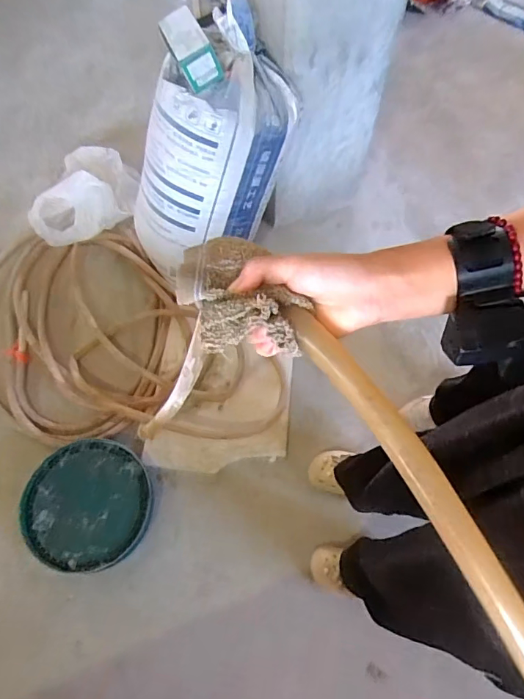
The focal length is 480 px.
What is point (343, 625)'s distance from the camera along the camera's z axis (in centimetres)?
108.4

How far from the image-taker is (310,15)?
103.6 cm

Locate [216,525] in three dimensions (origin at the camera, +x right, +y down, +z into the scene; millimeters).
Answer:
(-111, 431, 1162)

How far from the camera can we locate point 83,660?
994mm

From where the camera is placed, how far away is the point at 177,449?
122.5 centimetres

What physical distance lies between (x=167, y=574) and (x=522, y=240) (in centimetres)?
104.0

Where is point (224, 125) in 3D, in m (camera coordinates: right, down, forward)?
(-0.084, -0.496, 1.056)

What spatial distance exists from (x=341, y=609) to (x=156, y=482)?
52.8 cm

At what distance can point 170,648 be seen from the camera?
1.015 metres

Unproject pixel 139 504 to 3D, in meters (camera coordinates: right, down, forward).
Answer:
(-0.295, 0.374, 1.142)

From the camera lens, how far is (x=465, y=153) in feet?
5.899

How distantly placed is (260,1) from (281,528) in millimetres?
1276

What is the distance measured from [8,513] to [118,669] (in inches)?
16.96

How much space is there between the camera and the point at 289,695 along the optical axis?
0.969 metres

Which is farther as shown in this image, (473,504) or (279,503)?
(279,503)

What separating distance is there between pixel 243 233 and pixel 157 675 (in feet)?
3.525

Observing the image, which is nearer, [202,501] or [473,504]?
[473,504]

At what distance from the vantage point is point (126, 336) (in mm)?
1378

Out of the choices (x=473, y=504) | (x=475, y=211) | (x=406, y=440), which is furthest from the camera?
(x=475, y=211)

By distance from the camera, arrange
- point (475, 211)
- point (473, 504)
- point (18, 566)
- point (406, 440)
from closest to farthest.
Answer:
point (406, 440) → point (473, 504) → point (18, 566) → point (475, 211)

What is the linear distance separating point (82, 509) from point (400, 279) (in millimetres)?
1031

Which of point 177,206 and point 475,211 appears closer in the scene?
point 177,206

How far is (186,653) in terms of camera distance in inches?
39.72
